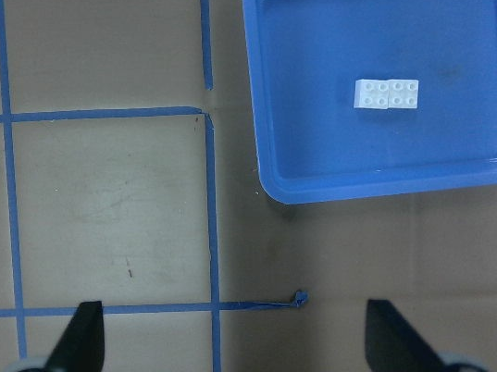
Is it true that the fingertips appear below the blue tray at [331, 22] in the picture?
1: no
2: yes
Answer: 2
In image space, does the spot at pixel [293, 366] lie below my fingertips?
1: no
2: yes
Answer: 2
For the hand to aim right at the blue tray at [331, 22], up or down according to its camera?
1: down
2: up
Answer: 2
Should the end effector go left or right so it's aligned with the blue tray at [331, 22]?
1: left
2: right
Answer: 2
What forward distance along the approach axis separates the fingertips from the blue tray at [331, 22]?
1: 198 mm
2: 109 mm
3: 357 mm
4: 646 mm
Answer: 3
